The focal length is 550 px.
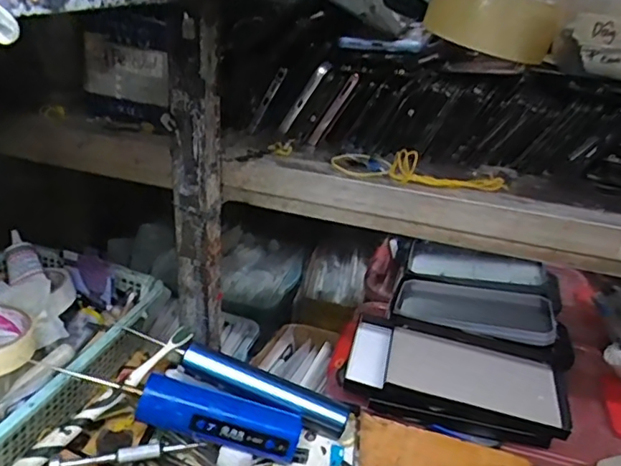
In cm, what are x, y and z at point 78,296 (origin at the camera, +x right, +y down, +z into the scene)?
(-24.6, 6.7, 57.9)

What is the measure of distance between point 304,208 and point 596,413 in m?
0.381

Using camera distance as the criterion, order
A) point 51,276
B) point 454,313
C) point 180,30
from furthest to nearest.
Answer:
point 454,313 → point 51,276 → point 180,30

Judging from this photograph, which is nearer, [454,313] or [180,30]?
[180,30]

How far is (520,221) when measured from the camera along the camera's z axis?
393 mm

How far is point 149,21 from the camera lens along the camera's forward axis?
447mm

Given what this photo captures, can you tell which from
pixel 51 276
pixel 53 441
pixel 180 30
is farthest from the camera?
pixel 51 276

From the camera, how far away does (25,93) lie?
48.1 centimetres

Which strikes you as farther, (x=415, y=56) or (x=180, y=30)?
(x=415, y=56)

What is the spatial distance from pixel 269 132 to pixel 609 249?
0.287 m

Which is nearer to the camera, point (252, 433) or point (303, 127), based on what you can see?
point (252, 433)

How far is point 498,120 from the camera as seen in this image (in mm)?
430

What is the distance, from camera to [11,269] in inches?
22.01

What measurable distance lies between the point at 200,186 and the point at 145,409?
180 millimetres

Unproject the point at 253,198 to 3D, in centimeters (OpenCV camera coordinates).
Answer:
(-4.8, -2.9, 45.5)

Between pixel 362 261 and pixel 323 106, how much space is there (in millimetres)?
492

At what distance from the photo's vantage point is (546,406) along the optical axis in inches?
20.66

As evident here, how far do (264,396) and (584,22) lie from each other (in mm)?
381

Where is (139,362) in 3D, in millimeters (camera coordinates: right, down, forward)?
(-174, 131, 555)

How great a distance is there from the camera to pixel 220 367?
47.8 centimetres

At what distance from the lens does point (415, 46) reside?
0.421 m

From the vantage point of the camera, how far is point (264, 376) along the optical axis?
1.579ft

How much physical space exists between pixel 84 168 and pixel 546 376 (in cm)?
49.0
